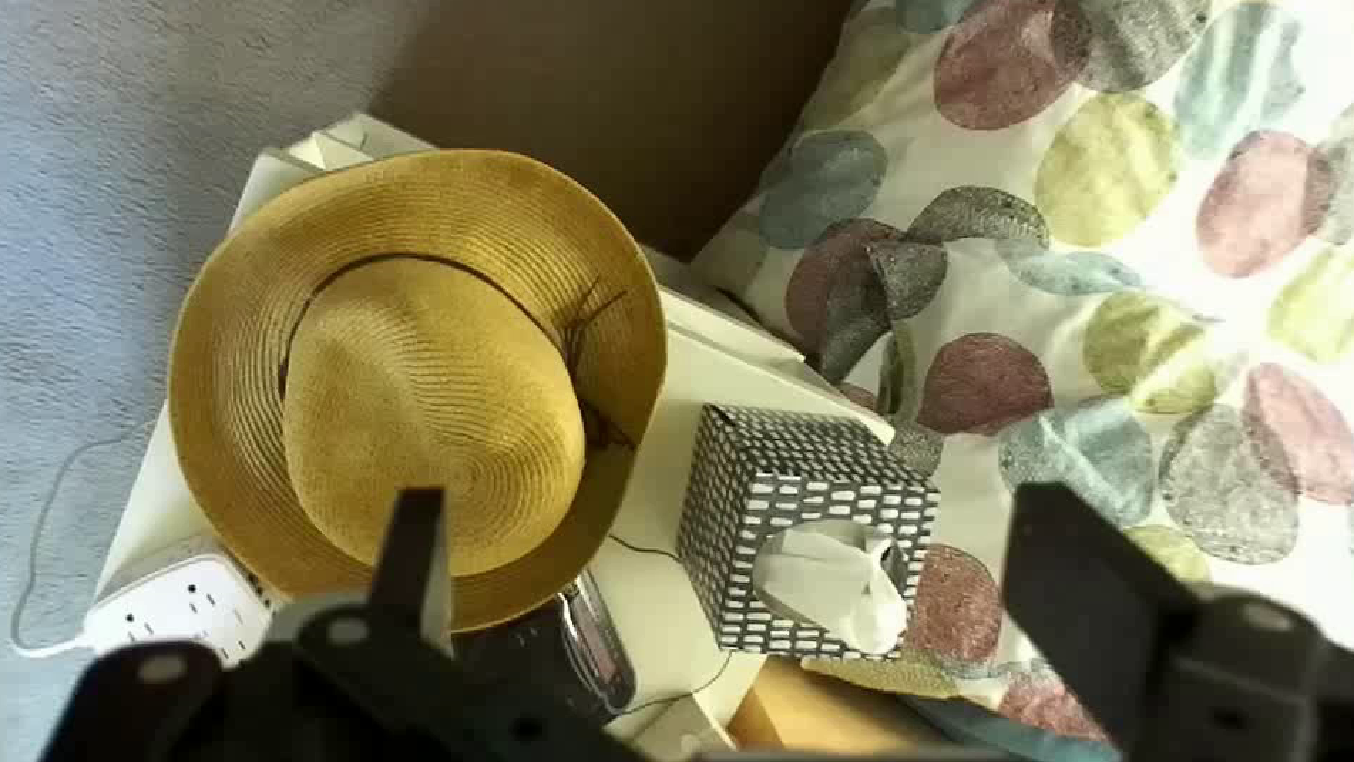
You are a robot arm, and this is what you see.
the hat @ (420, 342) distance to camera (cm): 56.4
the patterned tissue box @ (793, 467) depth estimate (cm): 58.9
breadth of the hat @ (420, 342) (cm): 29.5
